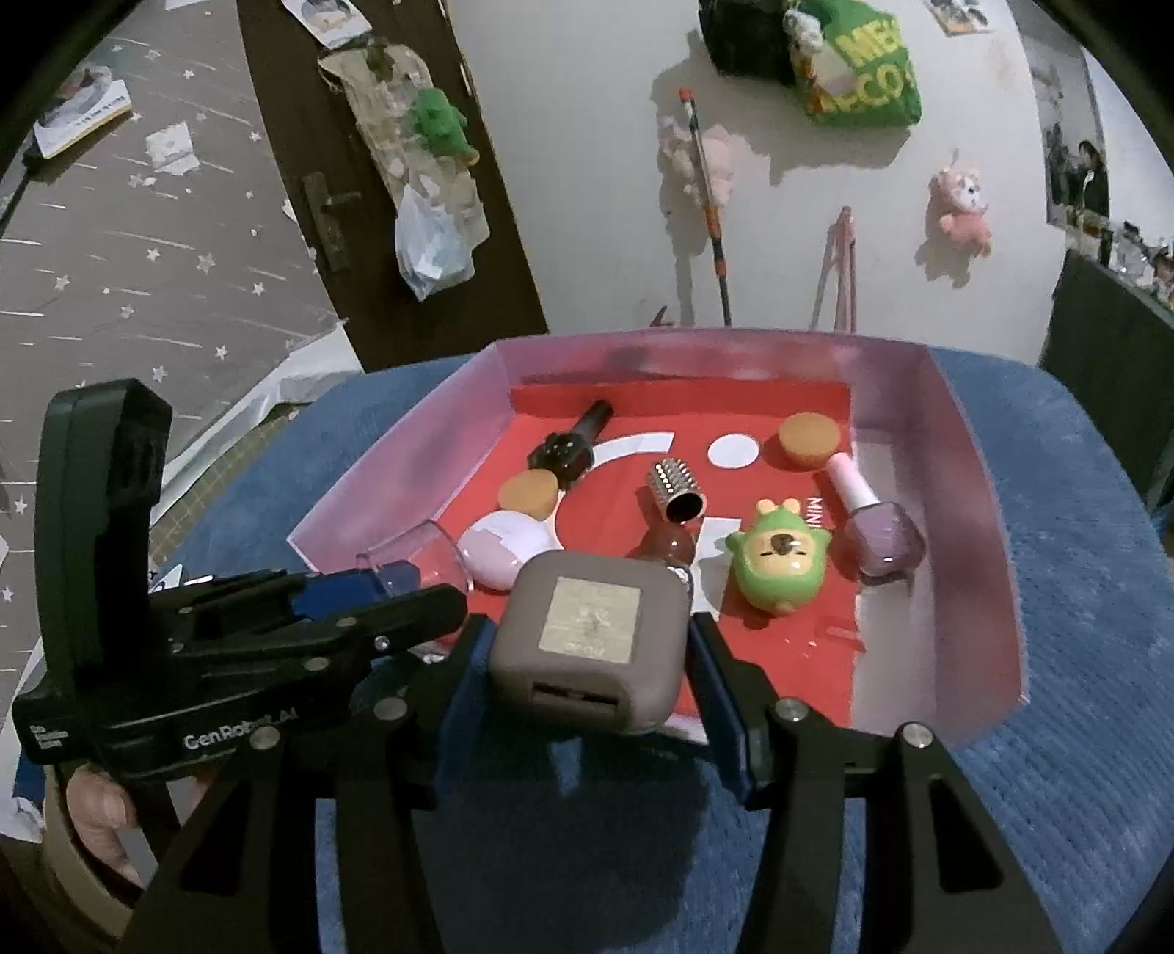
The breadth of the taupe square case at (x=591, y=638) is about 46 millimetres.
distance from the cup at (x=411, y=558) to the purple polish bottle at (x=877, y=532) is roughly 201 millimetres
The green toy at (x=778, y=561) lies at roughly 167 millimetres from the camera.
